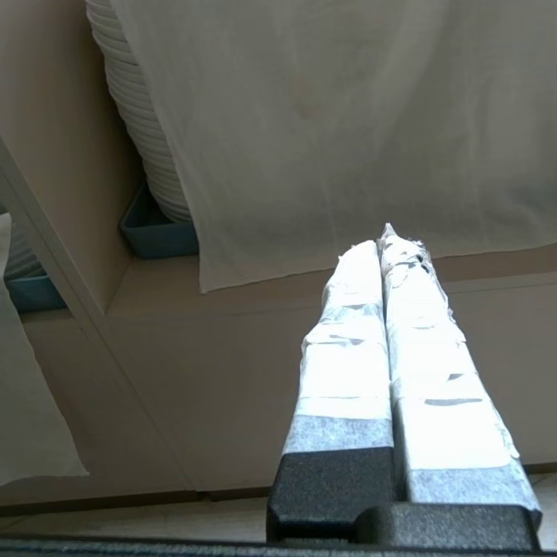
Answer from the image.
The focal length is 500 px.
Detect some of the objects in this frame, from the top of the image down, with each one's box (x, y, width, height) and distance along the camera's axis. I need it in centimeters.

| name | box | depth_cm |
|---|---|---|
| stack of white plates | [86, 0, 105, 221] | 45.8 |
| blue tray | [120, 186, 79, 73] | 53.2 |
| blue tray | [5, 275, 62, 39] | 48.9 |

